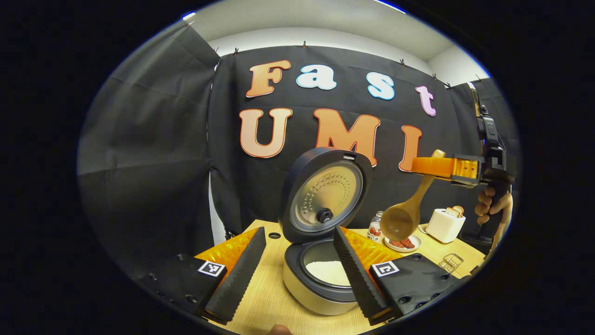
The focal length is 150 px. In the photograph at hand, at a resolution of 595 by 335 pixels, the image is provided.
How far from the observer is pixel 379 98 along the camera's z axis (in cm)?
64.5

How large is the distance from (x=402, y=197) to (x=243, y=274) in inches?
34.81

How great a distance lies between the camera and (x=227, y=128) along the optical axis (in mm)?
793

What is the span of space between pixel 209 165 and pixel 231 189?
0.718 ft

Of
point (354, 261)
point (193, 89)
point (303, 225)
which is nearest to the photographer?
point (354, 261)

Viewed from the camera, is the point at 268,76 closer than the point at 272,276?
No

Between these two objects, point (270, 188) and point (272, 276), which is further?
point (270, 188)

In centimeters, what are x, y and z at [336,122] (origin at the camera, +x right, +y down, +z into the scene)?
(19.3, -26.6, 67.5)

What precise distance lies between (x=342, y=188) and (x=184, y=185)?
0.75m

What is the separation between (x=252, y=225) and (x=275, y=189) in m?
0.26

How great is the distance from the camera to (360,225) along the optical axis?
712 millimetres

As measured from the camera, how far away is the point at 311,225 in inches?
11.72

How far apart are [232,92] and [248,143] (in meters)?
0.43

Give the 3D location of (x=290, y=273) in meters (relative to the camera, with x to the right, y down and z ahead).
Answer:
(-0.012, 0.223, 0.219)

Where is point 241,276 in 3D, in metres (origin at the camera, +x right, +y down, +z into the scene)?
(-0.038, 0.082, 0.071)

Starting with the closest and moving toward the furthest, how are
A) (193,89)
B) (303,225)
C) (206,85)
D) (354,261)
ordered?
(354,261) → (303,225) → (193,89) → (206,85)

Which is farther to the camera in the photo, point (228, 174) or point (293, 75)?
point (228, 174)

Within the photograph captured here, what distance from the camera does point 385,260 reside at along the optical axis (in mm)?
72

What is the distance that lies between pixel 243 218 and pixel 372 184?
822 mm

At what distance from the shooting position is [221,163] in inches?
32.35

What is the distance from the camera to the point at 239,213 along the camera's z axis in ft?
2.95

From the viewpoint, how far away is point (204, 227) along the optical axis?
2.438ft

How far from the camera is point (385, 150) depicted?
667mm
